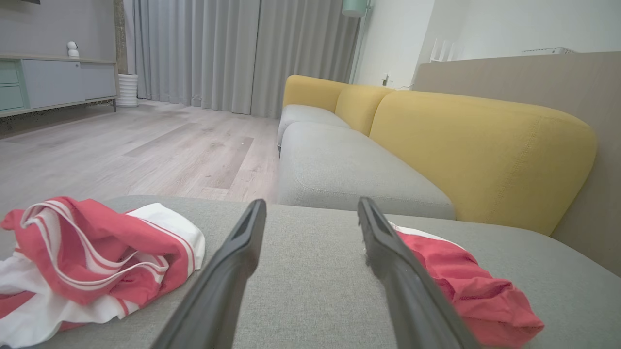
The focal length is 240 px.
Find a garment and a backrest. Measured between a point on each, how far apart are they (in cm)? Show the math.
Garment: at (100, 260), depth ≈ 20.7 cm
Backrest: at (503, 153), depth ≈ 68.9 cm
Offset in the image plane ≈ 78.3 cm
Depth offset = 68.9 − 20.7 = 48.2 cm
Straight-line distance = √(offset in the image plane² + depth offset²) = √(78.3² + 48.2²) = 91.9 cm
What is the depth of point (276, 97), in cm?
367.9
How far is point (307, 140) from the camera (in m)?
1.104
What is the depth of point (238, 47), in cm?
333.8
